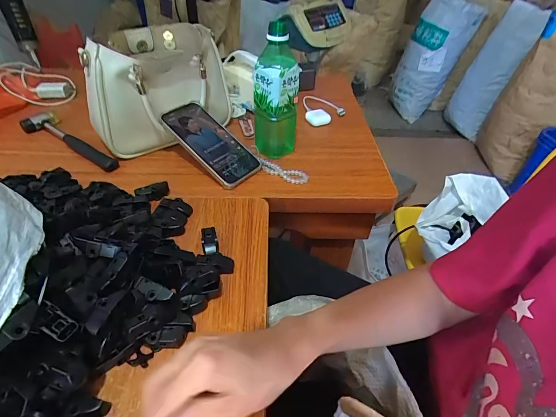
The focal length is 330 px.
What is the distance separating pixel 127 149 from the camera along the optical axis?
21.68 inches

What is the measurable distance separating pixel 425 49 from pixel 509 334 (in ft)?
5.72

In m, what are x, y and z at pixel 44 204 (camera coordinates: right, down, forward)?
(-0.314, -0.006, 0.440)

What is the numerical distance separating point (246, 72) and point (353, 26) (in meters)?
0.73

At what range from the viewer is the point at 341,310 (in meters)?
0.31

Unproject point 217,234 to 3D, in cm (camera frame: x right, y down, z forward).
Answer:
(-7.9, 3.4, 42.8)

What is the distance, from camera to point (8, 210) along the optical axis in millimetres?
279

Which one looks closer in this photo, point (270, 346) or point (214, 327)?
point (270, 346)

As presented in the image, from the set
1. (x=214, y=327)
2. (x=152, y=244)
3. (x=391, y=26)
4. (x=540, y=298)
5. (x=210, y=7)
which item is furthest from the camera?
(x=391, y=26)

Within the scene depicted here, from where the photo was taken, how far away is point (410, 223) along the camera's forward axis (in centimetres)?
90.7

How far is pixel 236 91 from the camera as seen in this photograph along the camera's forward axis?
688 millimetres

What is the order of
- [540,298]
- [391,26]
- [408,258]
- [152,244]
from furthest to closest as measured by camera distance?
[391,26] > [408,258] > [152,244] > [540,298]

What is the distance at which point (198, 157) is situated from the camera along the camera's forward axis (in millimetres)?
494

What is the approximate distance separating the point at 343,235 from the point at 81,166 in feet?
1.49

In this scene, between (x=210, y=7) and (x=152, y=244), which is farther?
(x=210, y=7)

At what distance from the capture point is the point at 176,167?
536 mm

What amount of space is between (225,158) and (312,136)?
19.5cm

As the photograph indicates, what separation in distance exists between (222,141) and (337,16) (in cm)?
82.5

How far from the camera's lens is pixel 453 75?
174.1 centimetres

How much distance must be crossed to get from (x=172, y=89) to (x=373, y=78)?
6.055ft

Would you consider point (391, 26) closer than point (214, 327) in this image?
No

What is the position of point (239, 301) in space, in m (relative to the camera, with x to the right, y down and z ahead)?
(-0.042, 0.103, 0.360)

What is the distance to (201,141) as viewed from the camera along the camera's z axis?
515mm
